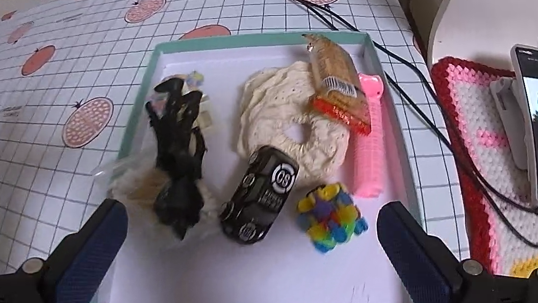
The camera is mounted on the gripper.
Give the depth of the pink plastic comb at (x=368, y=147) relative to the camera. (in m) 0.215 metres
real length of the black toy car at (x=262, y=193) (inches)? 2.7 inches
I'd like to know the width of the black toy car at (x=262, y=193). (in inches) 1.3 inches
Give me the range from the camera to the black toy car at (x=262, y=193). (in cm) 19.2 centimetres
